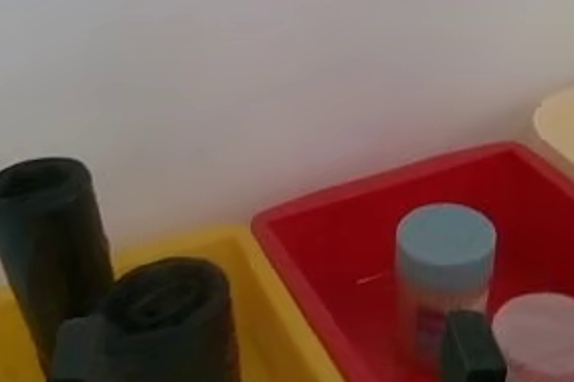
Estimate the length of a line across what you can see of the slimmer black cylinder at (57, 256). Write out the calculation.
Actual size: about 4.4 cm
Edges: (7, 276), (105, 238)
Apparent size = sqrt((105 - 7)^2 + (276 - 238)^2) = 105 px
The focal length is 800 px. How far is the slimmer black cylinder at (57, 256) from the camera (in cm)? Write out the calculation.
Depth = focal length * actual size / apparent size = 800 * 4.4 / 105 = 33.5 cm
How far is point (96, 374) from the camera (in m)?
0.161
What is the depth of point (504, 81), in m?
0.510
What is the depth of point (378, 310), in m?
0.473
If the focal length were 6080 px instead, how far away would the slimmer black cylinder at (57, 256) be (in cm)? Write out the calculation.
Depth = focal length * actual size / apparent size = 6080 * 4.4 / 105 = 254.8 cm
